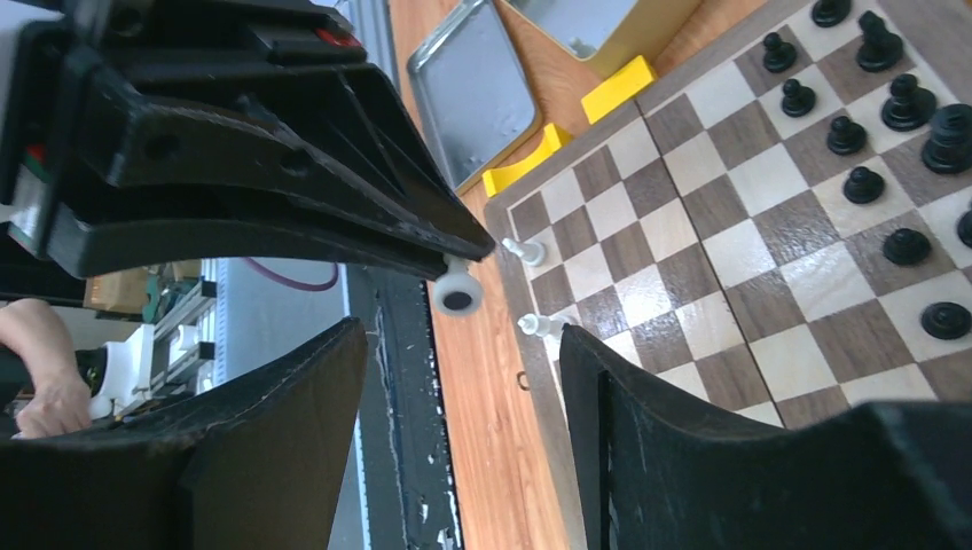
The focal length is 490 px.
the white pawn at column 531, row 252 side relative to gripper (left/right) = Right.
the board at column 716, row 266 ahead of fingertips along the gripper's pointing direction = 9 centimetres.
the board sideways distance from gripper = 14 centimetres to the right.
gripper advance to level with the white pawn at column 531, row 252 = 15 centimetres.
